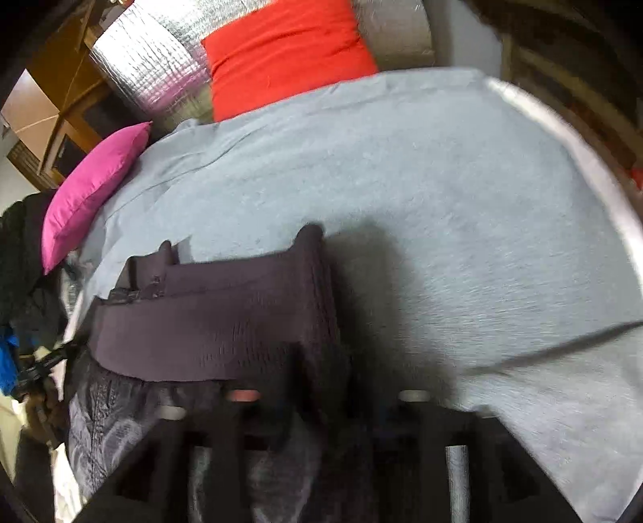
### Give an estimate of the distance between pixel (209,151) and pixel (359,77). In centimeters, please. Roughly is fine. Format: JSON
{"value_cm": 33}

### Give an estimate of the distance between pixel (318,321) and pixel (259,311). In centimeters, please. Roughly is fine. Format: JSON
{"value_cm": 5}

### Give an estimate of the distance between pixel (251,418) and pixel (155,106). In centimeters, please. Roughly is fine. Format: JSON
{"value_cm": 102}

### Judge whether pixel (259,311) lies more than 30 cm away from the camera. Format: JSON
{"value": false}

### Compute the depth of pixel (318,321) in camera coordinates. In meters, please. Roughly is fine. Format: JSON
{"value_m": 0.11}

